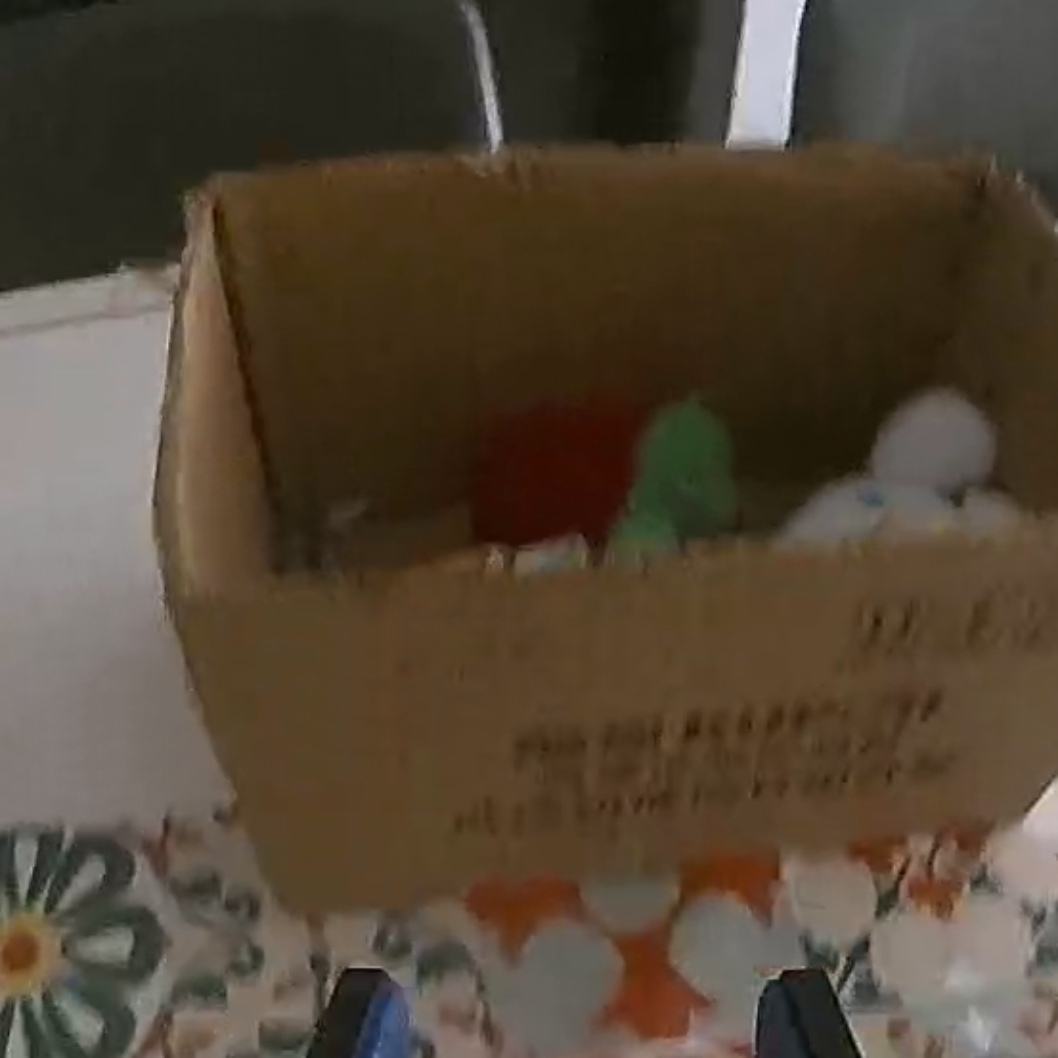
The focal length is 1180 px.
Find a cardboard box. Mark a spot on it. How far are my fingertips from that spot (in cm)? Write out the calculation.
Where the fingertips would meet: pixel (579, 1013), depth ~ 13.1 cm
Cardboard box: pixel (419, 729), depth ~ 25.1 cm
Ahead = object depth - fingertip depth = 25.1 - 13.1 = 12.0 cm
Right of the fingertips ~ -3.4 cm
Down from the fingertips ~ -3.0 cm
Total distance = sqrt(ahead**2 + right**2 + down**2) = sqrt(12.0**2 + (-3.4)**2 + (-3.0)**2) = 12.8 cm
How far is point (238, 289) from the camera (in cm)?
30.8
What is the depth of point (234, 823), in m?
0.348
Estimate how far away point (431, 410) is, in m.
0.361
